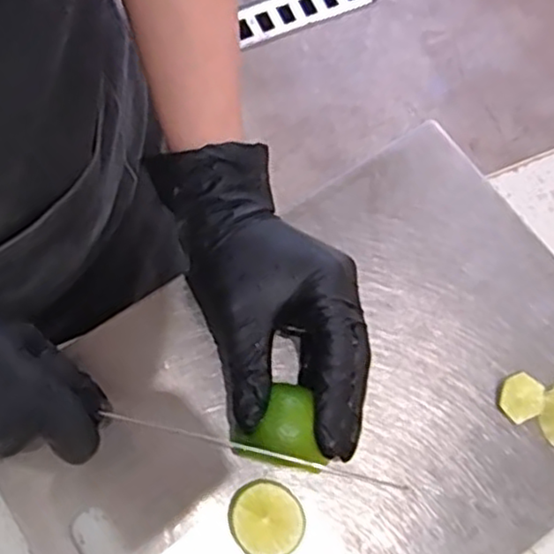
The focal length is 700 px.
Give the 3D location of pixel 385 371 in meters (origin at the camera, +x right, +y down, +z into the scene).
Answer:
(0.060, 0.053, 0.394)

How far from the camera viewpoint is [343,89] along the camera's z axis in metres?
1.375

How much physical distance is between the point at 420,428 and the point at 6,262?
236mm

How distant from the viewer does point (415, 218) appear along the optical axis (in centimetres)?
42.9

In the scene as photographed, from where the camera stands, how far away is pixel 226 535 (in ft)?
1.177

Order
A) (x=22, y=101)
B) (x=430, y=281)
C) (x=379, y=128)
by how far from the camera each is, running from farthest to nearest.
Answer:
(x=379, y=128), (x=430, y=281), (x=22, y=101)

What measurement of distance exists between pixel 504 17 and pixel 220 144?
1.289m

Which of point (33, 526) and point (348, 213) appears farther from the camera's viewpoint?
point (348, 213)

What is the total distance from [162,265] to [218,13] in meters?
0.308

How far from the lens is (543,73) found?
139.6 cm

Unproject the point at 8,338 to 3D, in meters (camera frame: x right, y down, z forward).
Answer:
(-0.114, 0.026, 0.295)

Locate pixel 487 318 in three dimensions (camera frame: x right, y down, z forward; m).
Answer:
(0.121, 0.024, 0.408)

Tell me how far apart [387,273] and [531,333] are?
0.088 m

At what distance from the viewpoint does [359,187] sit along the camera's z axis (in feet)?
1.421

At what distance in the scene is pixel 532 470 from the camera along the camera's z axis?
37.9cm

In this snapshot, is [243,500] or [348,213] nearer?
[243,500]

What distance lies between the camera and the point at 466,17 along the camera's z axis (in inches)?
57.21

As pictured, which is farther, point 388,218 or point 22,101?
point 388,218

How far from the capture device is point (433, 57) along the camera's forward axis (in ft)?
4.612

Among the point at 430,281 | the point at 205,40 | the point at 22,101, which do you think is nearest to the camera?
the point at 22,101

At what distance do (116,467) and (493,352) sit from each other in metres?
0.218

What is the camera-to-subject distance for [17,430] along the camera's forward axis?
29.1cm

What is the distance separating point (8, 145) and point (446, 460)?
26.8 cm
